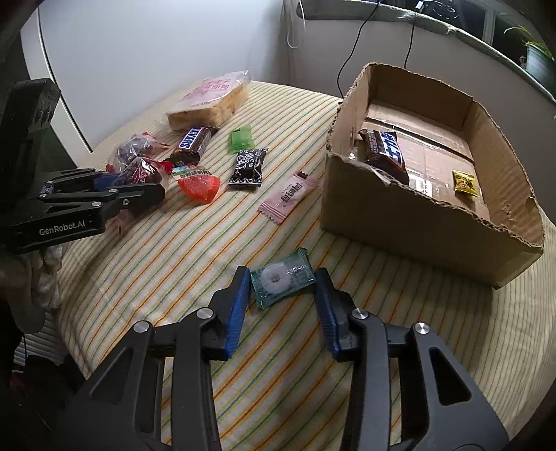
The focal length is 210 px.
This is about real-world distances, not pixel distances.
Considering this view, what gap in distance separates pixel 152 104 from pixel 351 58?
0.50 meters

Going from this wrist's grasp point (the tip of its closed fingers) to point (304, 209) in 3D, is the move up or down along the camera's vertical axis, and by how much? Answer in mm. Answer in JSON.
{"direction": "up", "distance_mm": 43}

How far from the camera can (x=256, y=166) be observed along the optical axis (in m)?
0.17

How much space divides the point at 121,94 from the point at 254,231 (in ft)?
1.29

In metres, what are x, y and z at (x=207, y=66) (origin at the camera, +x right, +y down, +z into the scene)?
(-0.169, -0.357, 0.386)

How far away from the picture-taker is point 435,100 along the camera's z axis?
0.21 m

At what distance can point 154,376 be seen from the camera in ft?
0.16

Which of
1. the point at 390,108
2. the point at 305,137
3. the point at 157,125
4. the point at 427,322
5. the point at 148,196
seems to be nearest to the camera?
the point at 427,322

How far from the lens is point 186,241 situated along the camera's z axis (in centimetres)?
14.3

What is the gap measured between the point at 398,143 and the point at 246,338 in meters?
0.23

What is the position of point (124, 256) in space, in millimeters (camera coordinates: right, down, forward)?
(-124, 30, 137)

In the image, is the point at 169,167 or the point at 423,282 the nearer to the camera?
the point at 423,282

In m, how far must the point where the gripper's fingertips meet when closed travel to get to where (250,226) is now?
0.04

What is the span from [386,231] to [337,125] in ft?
0.23

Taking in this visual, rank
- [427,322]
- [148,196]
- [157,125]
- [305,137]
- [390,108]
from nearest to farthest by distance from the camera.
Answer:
1. [427,322]
2. [148,196]
3. [305,137]
4. [390,108]
5. [157,125]

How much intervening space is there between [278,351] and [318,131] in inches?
8.15

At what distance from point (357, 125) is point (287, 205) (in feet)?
0.38

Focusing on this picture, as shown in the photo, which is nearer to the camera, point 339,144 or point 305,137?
point 339,144

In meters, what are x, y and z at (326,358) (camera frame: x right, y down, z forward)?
(0.025, 0.075, 0.095)

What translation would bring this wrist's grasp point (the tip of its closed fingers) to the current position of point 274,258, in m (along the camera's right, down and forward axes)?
(-0.004, -0.011, 0.005)

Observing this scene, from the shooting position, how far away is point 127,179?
0.475 ft

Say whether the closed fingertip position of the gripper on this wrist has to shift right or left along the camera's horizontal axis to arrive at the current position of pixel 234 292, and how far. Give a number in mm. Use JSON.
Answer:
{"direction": "left", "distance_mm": 22}

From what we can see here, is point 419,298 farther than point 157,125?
No

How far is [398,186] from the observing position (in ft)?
0.27

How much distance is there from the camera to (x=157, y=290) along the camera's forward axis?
0.12 m

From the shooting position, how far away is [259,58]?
0.48 m

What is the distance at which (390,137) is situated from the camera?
0.17 metres
